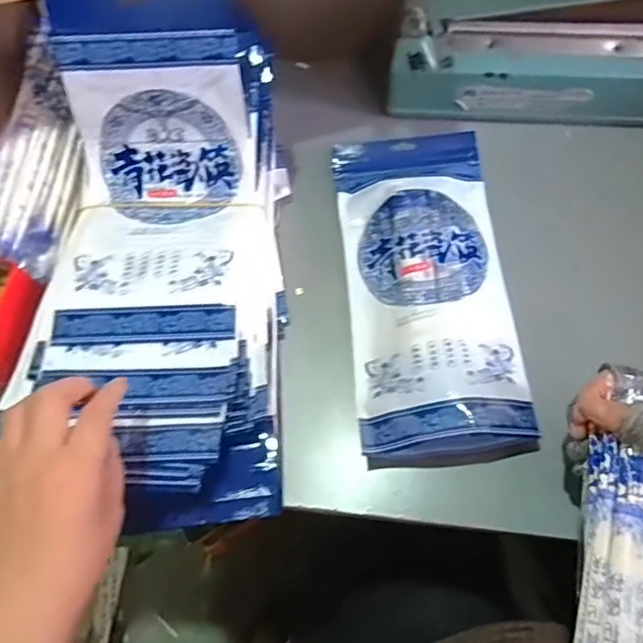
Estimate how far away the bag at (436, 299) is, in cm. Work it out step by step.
Opposite edges: (408, 138), (455, 465)
True size ≈ 28.9 cm
Apparent size = √((455 − 408)² + (465 − 138)²) = 330 px
Focal length ≈ 560 px
Depth = focal length × true size ÷ apparent size = 560 × 28.9 ÷ 330 = 49.0 cm
